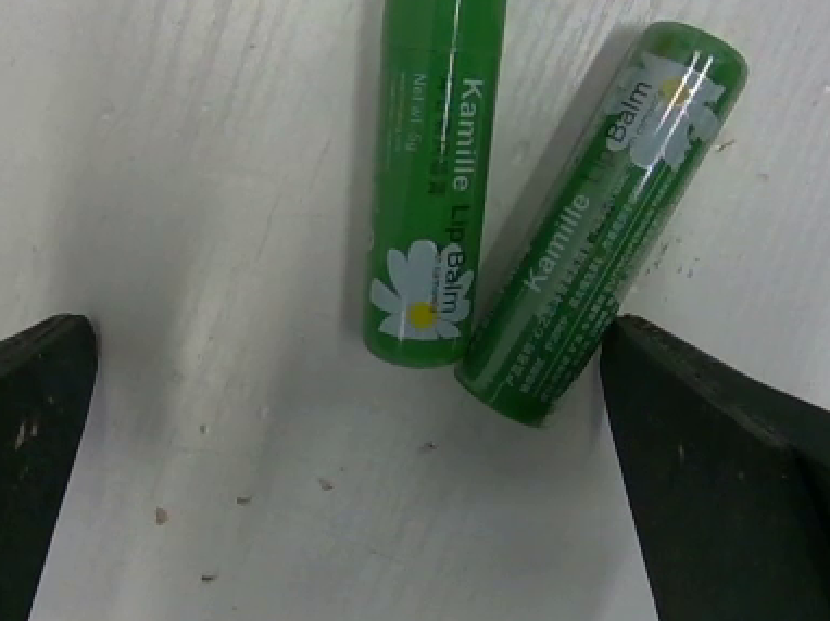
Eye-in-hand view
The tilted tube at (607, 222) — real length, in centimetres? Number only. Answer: 7
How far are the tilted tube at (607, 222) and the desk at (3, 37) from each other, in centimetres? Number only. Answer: 10
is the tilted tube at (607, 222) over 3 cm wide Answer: Nope.
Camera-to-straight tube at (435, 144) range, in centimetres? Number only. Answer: 13
